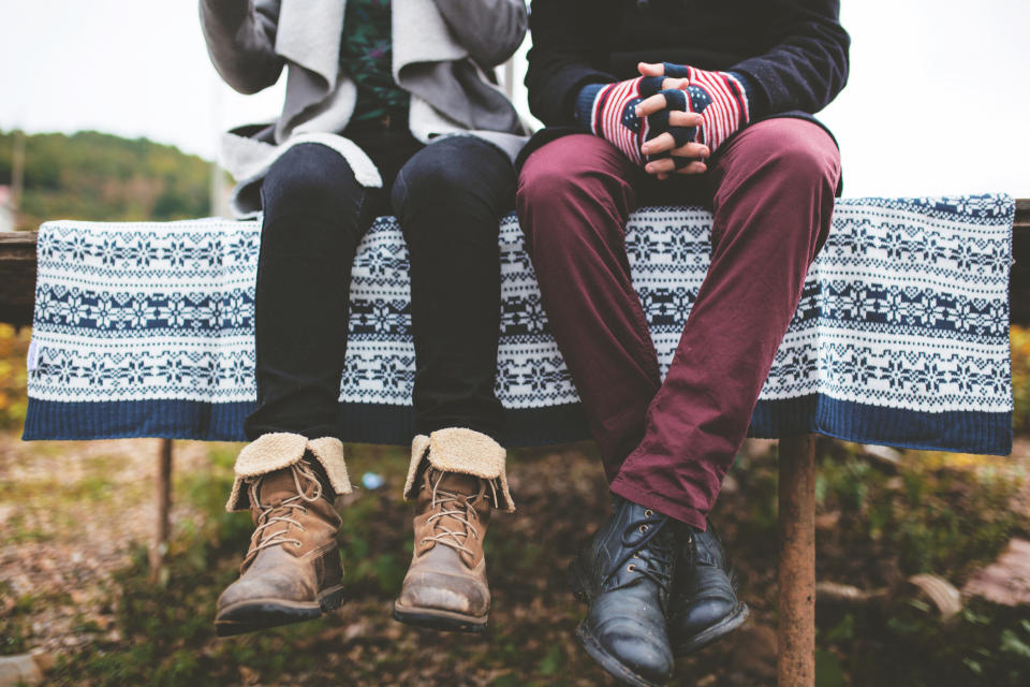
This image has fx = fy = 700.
(1) Can you estimate how long the rolled boot cuff seen at x=284, y=457 is? Measure in inches.
Solution: about 4.8 inches
(2) The tan leather boot seen at x=285, y=535: how wide? Measure in inches.
Solution: about 4.9 inches
(3) The fair isle pattern blanket seen at x=828, y=368 and the rolled boot cuff seen at x=284, y=457: which one is nearer to the camera?
Solution: the rolled boot cuff
(4) Looking at the brown boot with shearling cuff seen at x=452, y=529, how wide is it? Measure in inches.
Solution: about 4.3 inches
(5) What is the Euclidean distance between the tan leather boot seen at x=285, y=535 and the rolled boot cuff seen at x=284, y=457? Measure in inches.
Solution: about 3.2 inches
